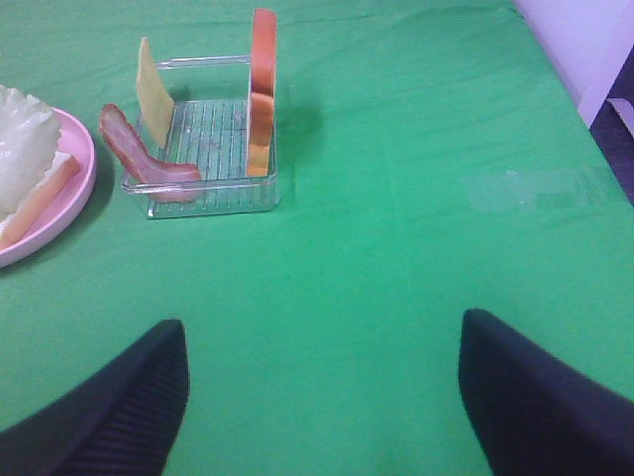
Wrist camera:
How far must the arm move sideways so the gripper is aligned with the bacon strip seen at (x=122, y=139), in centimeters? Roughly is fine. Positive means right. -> -16
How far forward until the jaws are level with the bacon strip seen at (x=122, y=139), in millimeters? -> 325
